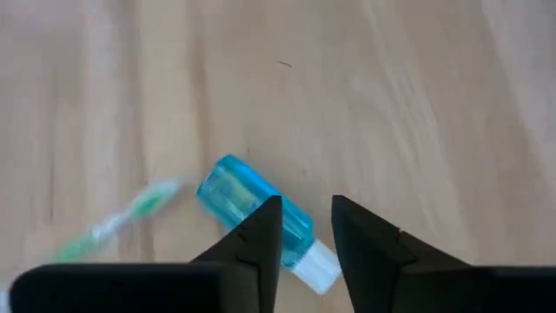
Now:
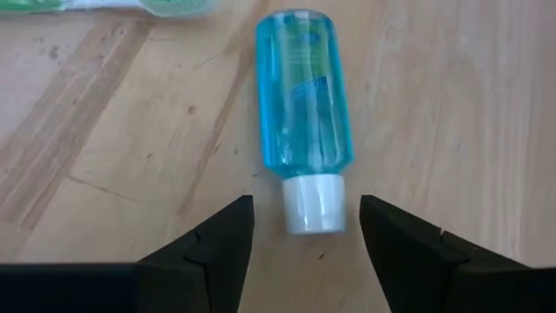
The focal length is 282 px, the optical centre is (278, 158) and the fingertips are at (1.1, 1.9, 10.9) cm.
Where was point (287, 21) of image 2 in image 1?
[212, 183]
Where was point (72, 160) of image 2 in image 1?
out of view
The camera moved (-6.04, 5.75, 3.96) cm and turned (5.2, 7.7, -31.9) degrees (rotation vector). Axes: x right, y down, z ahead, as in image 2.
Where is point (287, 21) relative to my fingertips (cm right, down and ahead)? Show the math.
Match in image 1: (212, 183)
Lens distortion: small
Corrected for the turn = (212, 183) rotated by (-5.2, -7.7, 31.9) degrees = (161, 158)
Shift in y = 158 - 21 = 137 px
Pixels from centre = 158 - 158 = 0 px
Depth = (focal length * move down - pixels from centre * move ahead) / shift = (282 * 5.75 - 0 * 3.96) / 137 = (1621.5 - 0) / 137 = 1621.5 / 137 = 11.8 cm
Right of the camera = (x - centre x) * depth / focal length = (287 - 278) * 11.8 / 282 = 0.4 cm
Down from the camera = (y - centre y) * depth / focal length = (21 - 158) * 11.8 / 282 = -5.7 cm
From the fingertips = (right, down, depth) - fingertips = (0.4, -5.7, 11.8) - (1.1, 1.9, 10.9) = (-0.7, -7.6, 0.9) cm
Is that point where the fingertips would close? no
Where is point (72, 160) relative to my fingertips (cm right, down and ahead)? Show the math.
Match in image 1: out of view, so can't triangulate
Estimated depth ≈ 10.8 cm
Right of the camera = (x - centre x) * depth / focal length = (72 - 278) * 10.8 / 282 = -7.9 cm
Down from the camera = (y - centre y) * depth / focal length = (160 - 158) * 10.8 / 282 = 0.1 cm
From the fingertips = (right, down, depth) - fingertips = (-7.9, 0.1, 10.8) - (1.1, 1.9, 10.9) = (-9.0, -1.8, -0.1) cm
Is that point where the fingertips would close? no
